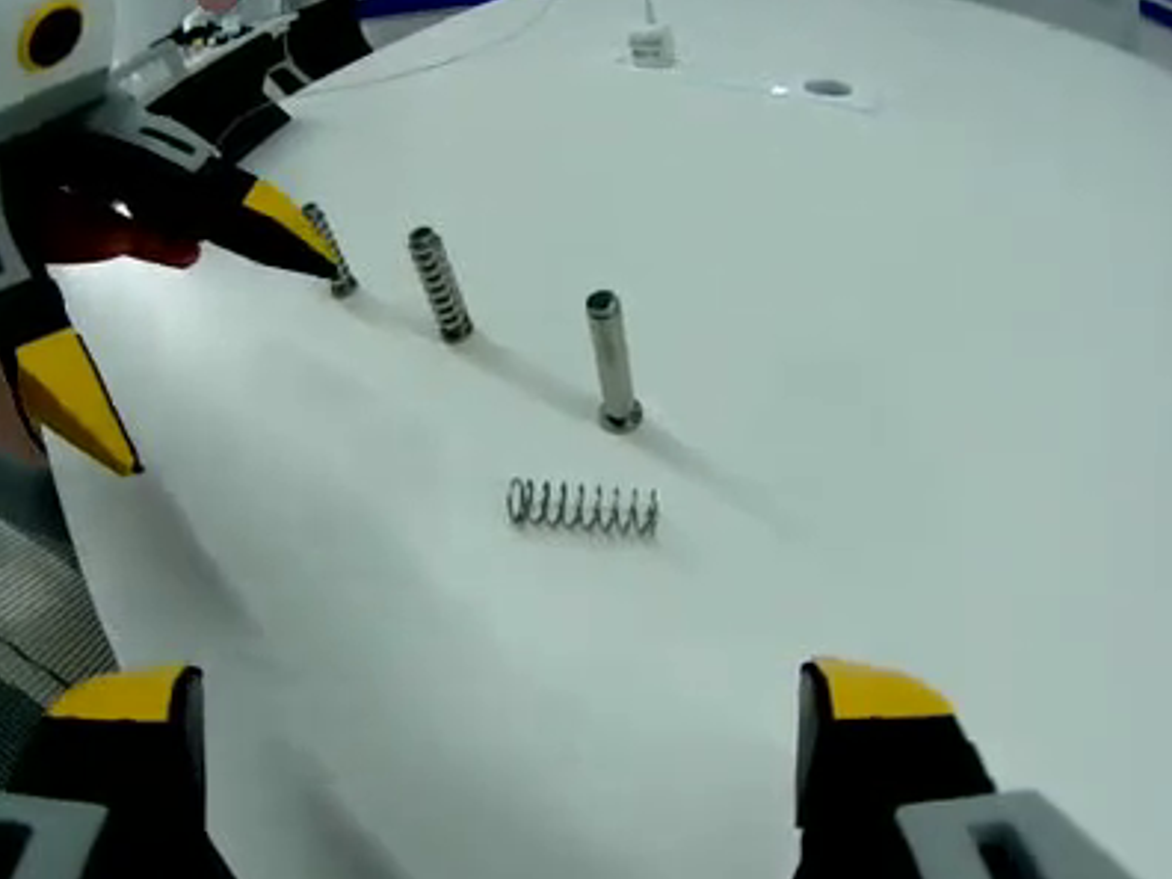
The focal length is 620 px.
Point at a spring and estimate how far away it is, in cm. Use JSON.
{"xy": [599, 507], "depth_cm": 21.1}
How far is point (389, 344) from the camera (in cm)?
31.1
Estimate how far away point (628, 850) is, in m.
0.130
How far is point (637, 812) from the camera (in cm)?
13.8
